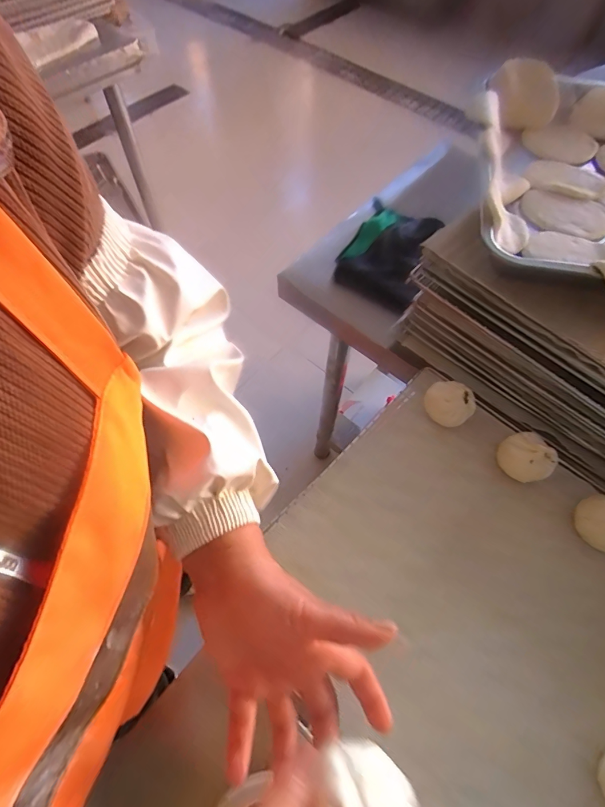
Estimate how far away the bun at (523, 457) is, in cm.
46.1
